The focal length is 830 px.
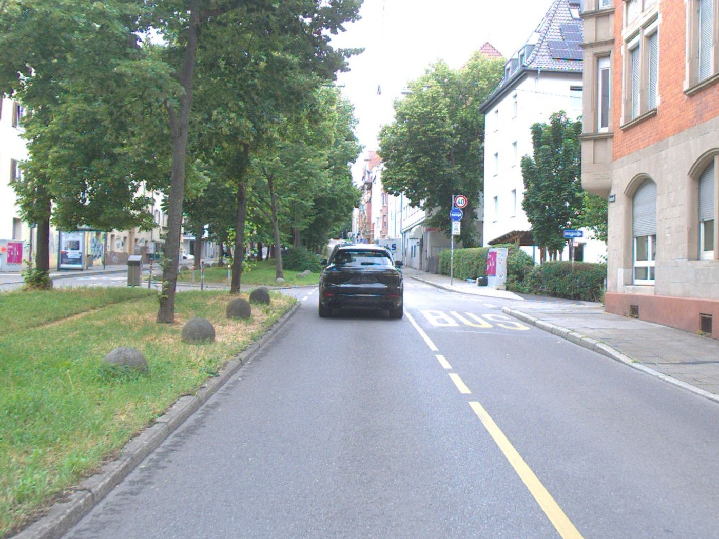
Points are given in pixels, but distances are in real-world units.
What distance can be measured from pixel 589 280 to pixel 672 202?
17.5 metres

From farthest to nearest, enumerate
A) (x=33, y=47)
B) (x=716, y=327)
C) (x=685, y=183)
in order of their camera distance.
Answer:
(x=685, y=183) → (x=716, y=327) → (x=33, y=47)

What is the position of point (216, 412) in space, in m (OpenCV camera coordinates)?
(-1.37, 1.31, 8.09)

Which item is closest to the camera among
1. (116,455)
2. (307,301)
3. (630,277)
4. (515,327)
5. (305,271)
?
(116,455)

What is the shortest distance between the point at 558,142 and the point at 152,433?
32.9 meters

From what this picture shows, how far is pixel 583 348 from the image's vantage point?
1464 cm

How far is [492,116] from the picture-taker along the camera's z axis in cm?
5578

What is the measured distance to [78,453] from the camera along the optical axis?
18.7ft

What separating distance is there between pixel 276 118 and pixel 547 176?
63.2 feet

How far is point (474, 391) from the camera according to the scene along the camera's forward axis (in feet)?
30.8

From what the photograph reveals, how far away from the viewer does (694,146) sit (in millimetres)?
16527

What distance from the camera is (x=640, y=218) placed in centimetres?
2025

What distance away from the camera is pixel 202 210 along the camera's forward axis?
38026 millimetres

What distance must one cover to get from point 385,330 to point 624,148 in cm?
870

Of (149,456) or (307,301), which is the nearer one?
(149,456)

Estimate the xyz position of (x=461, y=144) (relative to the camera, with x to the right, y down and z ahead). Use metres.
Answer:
(7.77, -9.10, 62.77)

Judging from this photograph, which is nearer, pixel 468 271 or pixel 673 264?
pixel 673 264

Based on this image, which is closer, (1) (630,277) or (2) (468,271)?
(1) (630,277)

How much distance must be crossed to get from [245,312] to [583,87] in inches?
452

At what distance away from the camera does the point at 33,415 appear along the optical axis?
6.43 metres

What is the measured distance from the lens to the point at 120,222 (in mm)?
19481

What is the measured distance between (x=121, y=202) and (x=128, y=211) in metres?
0.36

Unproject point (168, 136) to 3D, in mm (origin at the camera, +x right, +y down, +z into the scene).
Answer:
(-3679, -2442, 16100)
